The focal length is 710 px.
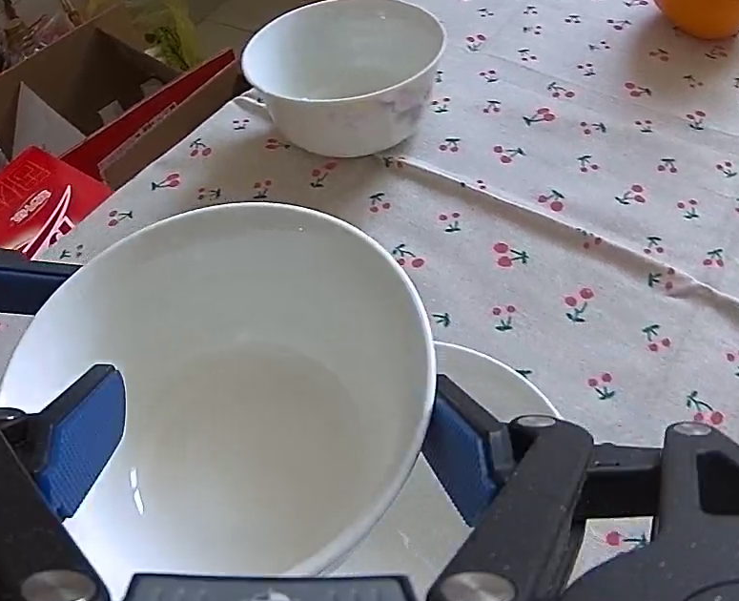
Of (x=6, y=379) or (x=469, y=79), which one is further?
(x=469, y=79)

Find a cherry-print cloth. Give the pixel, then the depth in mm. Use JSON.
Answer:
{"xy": [676, 234], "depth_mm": 319}

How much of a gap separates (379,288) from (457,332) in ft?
0.494

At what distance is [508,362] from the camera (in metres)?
0.292

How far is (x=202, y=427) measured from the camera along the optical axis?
173 mm

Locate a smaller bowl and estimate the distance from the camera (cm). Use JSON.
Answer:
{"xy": [342, 72], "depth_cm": 40.5}

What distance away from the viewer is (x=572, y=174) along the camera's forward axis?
1.164 ft

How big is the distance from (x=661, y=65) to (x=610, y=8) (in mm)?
73

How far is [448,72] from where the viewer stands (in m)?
0.420

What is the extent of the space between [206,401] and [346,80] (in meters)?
0.281

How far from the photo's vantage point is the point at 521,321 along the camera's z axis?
0.995ft

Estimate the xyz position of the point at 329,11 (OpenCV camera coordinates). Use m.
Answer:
(-0.021, -0.169, 0.395)

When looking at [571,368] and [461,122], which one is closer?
[571,368]

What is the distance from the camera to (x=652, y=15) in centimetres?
43.5

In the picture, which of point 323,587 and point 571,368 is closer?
point 323,587

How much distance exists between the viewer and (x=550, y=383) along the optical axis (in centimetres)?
28.2

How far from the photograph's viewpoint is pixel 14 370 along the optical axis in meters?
0.155

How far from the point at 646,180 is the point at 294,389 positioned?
0.249m

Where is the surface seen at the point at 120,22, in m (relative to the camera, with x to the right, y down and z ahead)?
(-0.406, -0.457, 1.057)
